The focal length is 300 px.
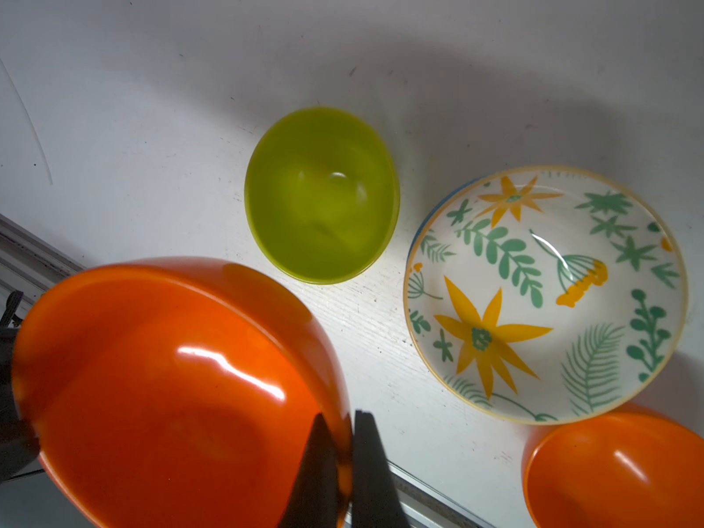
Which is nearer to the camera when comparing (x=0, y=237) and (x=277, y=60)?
(x=277, y=60)

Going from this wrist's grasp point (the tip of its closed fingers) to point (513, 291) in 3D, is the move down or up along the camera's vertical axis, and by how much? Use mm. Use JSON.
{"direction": "up", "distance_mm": 34}

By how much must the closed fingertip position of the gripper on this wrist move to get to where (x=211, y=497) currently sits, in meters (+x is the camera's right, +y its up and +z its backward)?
(-0.054, -0.038, -0.022)

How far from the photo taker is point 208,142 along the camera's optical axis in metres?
0.271

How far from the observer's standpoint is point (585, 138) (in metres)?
0.208

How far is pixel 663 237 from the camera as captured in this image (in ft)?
0.470

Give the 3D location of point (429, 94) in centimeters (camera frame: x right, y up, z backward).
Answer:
(5.8, 11.8, -22.4)

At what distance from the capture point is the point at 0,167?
33.5 cm

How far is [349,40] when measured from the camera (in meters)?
0.229

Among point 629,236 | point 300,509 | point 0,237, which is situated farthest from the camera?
point 0,237

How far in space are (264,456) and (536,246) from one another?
7.17 inches

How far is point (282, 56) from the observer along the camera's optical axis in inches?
9.52

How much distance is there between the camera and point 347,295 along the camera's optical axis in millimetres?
268

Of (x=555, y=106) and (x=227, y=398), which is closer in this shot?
(x=227, y=398)

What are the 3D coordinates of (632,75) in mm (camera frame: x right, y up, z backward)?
(180, 113, -197)

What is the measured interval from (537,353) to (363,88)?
0.214m

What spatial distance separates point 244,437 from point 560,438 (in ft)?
0.738

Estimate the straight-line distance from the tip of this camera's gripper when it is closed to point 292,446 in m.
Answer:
0.038

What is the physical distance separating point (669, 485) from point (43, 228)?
623 mm

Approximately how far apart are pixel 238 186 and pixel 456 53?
0.204 meters

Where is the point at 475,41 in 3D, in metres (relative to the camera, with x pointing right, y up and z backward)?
(0.087, 0.147, -0.211)

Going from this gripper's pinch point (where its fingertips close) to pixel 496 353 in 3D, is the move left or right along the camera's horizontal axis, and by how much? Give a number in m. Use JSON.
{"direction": "right", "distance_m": 0.094}

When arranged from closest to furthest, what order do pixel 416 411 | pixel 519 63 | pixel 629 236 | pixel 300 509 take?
pixel 300 509
pixel 629 236
pixel 519 63
pixel 416 411

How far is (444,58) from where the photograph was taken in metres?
0.217

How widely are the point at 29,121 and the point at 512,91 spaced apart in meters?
0.483

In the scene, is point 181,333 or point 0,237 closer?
point 181,333

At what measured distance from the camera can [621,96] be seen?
20.0 cm
